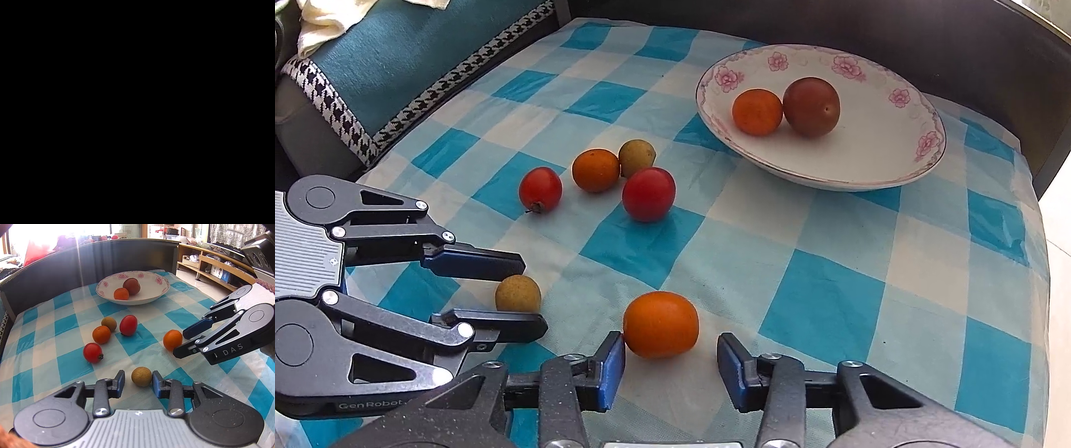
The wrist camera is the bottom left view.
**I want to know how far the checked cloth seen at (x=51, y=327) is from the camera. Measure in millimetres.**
About 233 millimetres

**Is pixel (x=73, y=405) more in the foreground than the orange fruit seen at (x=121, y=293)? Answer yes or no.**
Yes

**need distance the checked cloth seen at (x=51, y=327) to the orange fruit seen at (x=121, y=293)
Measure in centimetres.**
About 17.2 centimetres

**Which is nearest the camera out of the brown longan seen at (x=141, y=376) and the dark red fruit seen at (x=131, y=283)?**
The brown longan

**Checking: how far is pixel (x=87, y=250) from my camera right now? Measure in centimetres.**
About 25.6 centimetres

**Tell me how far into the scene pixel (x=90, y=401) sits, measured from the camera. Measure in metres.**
About 0.138 metres

